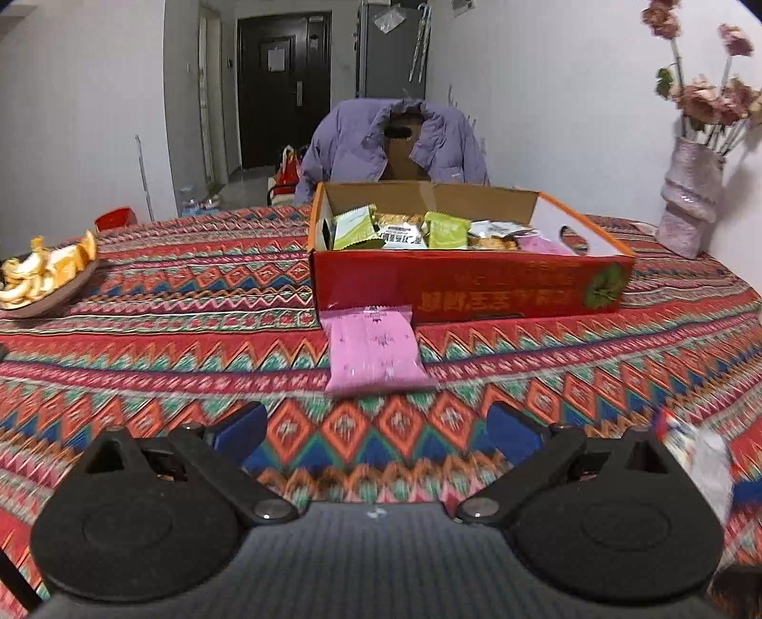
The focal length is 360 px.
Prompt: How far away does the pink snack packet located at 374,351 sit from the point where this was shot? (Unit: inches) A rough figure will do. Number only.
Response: 10

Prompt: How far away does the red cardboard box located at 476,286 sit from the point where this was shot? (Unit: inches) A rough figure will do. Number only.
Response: 11

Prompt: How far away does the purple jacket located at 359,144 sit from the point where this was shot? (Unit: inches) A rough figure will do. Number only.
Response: 41

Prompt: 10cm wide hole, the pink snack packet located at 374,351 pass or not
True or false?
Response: true

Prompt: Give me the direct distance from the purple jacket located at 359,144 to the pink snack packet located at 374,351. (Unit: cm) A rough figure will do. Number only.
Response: 99

